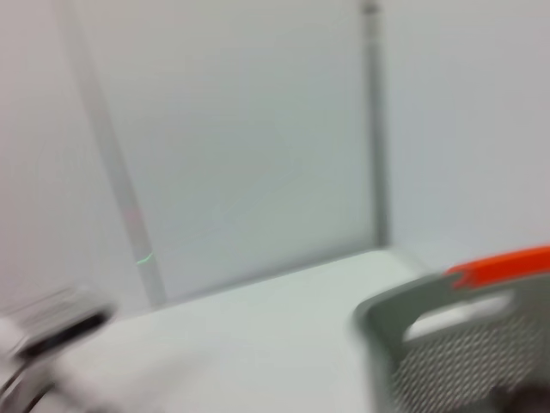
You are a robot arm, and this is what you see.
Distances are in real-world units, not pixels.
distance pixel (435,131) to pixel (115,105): 41.0 centimeters
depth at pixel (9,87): 61.8 centimeters
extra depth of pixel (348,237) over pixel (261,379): 24.6 centimeters
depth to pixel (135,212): 73.4 centimeters
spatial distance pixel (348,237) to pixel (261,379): 32.3 centimeters
